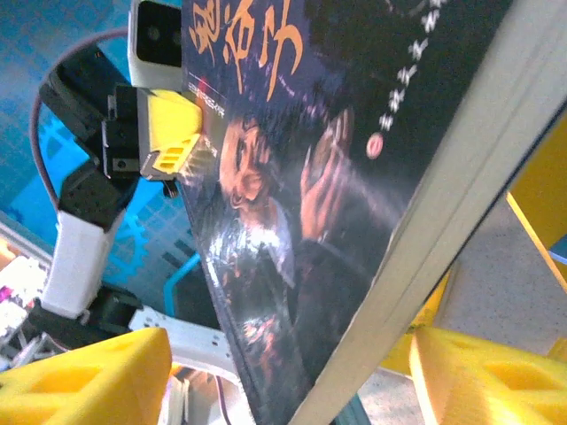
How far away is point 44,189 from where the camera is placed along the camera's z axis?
699 millimetres

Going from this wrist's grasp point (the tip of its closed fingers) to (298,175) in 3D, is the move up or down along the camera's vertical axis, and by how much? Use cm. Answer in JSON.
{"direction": "up", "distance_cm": 4.7}

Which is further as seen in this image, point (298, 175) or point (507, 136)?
point (298, 175)

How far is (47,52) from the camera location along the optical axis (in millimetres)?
617

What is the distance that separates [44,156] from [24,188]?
0.267 feet

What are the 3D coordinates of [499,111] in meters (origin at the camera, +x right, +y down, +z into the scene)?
(0.037, -0.018, 0.059)

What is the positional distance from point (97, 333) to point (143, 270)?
342 millimetres

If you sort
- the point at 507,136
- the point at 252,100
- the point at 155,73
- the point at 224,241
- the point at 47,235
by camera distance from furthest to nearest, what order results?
the point at 47,235 > the point at 155,73 > the point at 224,241 > the point at 252,100 > the point at 507,136

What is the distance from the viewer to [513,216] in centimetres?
57.0

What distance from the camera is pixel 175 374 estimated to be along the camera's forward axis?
0.892 m

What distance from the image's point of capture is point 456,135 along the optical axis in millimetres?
61

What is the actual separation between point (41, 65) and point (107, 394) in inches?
29.87

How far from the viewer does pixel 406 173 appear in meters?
0.068

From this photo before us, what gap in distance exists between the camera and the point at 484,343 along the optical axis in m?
0.077

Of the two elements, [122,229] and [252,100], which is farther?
[122,229]

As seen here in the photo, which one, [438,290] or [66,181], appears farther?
[438,290]

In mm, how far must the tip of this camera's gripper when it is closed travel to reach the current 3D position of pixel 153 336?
35

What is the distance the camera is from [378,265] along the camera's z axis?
7.6 centimetres

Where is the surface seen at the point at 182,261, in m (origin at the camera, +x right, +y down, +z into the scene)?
(-0.242, 0.107, 0.815)

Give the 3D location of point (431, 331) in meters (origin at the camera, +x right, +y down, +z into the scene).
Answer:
(0.036, 0.028, 0.083)

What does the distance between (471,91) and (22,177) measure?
0.839 m

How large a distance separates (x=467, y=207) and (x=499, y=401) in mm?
35

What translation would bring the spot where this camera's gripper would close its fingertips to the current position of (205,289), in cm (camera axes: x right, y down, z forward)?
(-19.7, 14.7, 75.8)

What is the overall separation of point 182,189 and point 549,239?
347 mm

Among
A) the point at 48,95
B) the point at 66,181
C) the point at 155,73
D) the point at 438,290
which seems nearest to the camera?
the point at 155,73

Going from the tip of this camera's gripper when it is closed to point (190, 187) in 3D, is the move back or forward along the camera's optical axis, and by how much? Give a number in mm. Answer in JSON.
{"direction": "forward", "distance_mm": 124}

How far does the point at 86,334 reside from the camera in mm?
467
